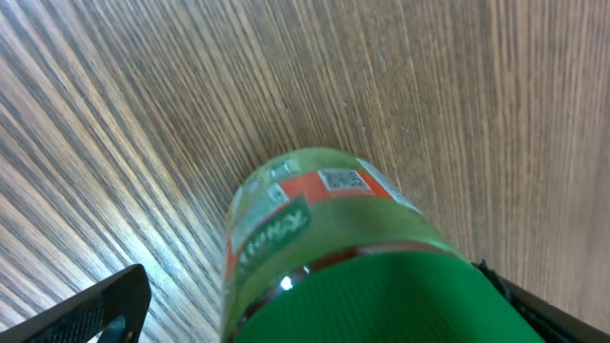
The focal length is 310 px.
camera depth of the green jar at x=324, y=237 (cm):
6
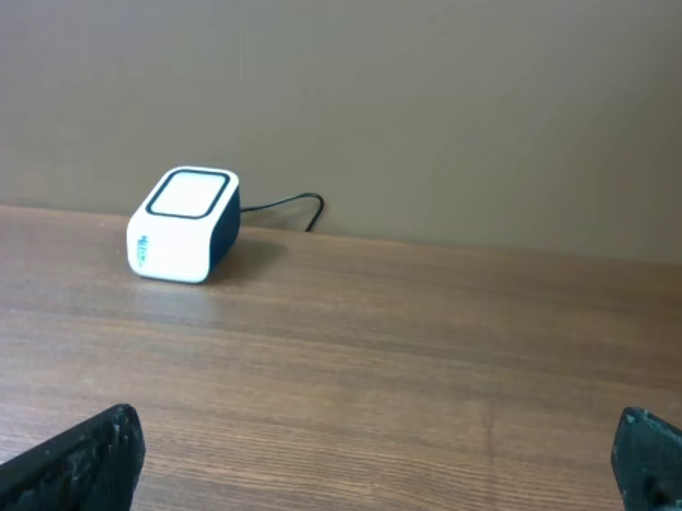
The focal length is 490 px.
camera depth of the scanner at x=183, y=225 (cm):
51
